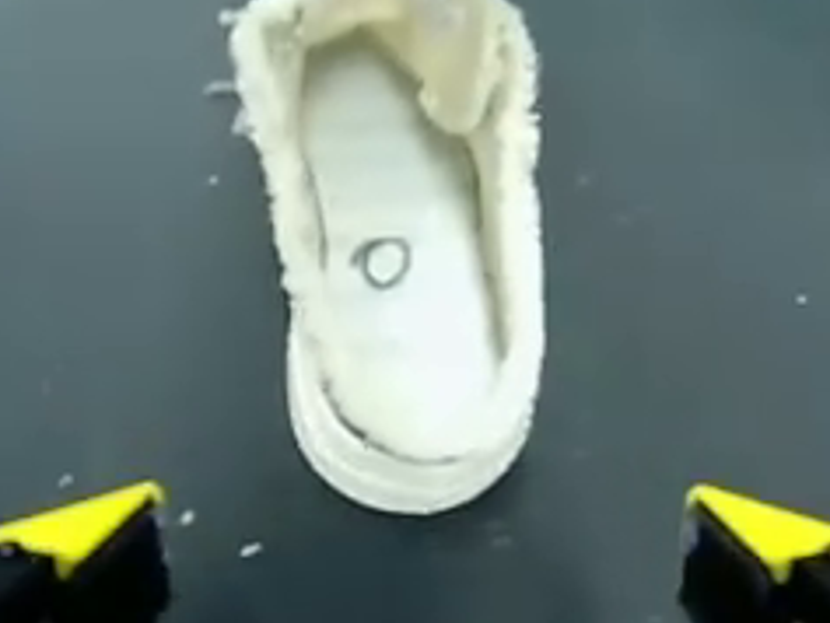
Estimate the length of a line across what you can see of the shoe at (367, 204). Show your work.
True size ≈ 7.9 cm
Edge pixels: (270, 218), (534, 182)
Size in pixels = √((534 − 270)² + (218 − 182)²) = 266 px
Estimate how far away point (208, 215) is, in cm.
29.6
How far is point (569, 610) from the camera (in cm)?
20.0
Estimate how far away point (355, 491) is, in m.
0.21
